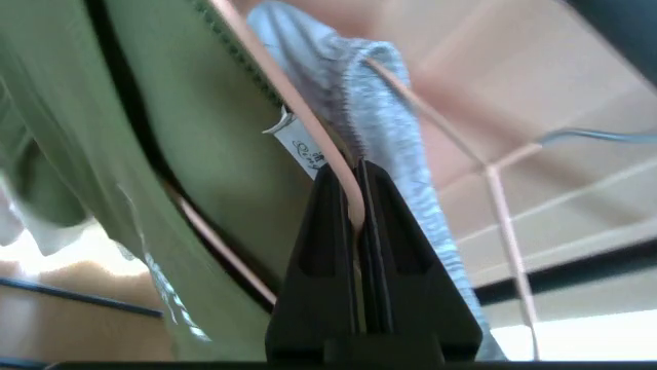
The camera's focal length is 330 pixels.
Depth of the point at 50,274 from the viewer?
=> I'd say 81.4 cm.
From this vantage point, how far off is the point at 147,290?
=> I'd say 91.3 cm.
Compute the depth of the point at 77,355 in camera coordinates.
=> About 78.9 cm.
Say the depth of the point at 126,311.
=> It's about 87.3 cm away.
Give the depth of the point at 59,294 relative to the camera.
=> That's 81.4 cm.
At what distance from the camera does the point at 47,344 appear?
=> It's about 76.9 cm away.
